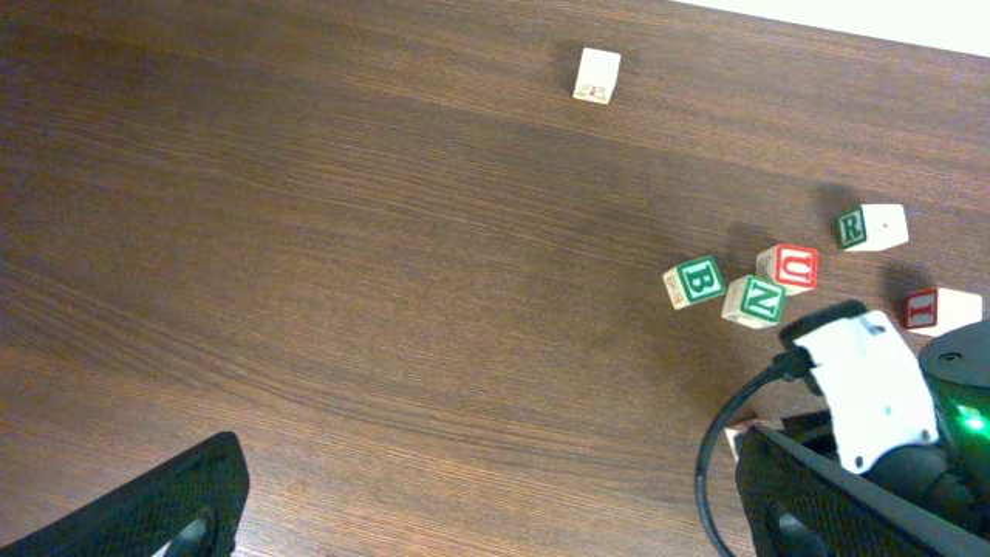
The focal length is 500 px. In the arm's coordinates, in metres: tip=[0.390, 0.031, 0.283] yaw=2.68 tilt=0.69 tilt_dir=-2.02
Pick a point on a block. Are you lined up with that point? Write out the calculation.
Block: at (871, 225)
Spot straight below the gripper: (499, 415)
Gap right in the picture ≈ 0.281 m
Gap up in the picture ≈ 0.141 m
Picture right, in the arm's axes = (cos(yaw), sin(yaw)) = (cos(2.68), sin(2.68)) = (-0.895, 0.445)
Picture up, in the arm's axes = (-sin(yaw), cos(yaw)) = (-0.445, -0.895)
Move = gap right × picture right + gap up × picture up = 0.281 × (-0.895, 0.445) + 0.141 × (-0.445, -0.895) = (-0.314, -0.001) m
New position = tip + move = (0.390, 0.031) + (-0.314, -0.001) = (0.076, 0.030) m
Length of the move = √((-0.314)² + (-0.001)²) = 0.314 m
Lined up (within 0.02 m)? 0.314 ≥ 0.02, so no
